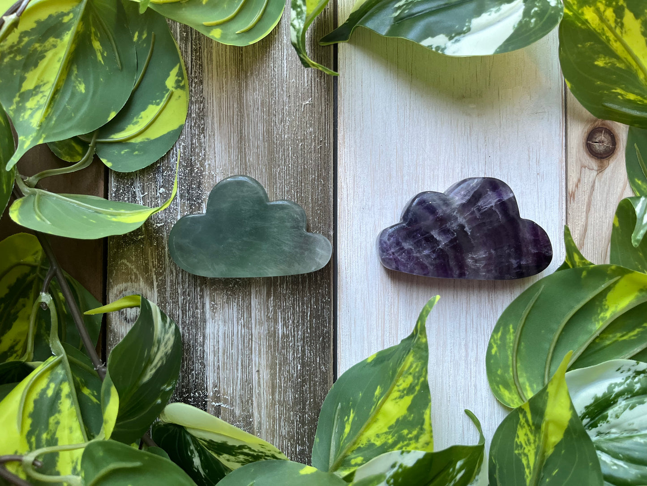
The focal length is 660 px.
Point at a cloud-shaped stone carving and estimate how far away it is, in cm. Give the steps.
Position in the image: (466, 234)
Edges: (379, 236), (547, 236)
Apparent size = 547 - 379 = 168 px
Real size ≈ 6.5 cm
Distance from the camera = focal length · real size / apparent size = 660 · 6.5 / 168 = 25.5 cm
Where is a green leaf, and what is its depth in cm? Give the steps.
Position in the image: (377, 406)
Edges: (327, 470), (438, 297)
Apparent size = √((438 - 327)² + (470 - 297)²) = 206 px
Real size ≈ 7.2 cm
Distance from the camera = focal length · real size / apparent size = 660 · 7.2 / 206 = 23.1 cm
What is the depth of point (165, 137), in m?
0.253
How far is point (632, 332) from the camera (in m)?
0.259
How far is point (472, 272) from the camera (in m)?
0.258
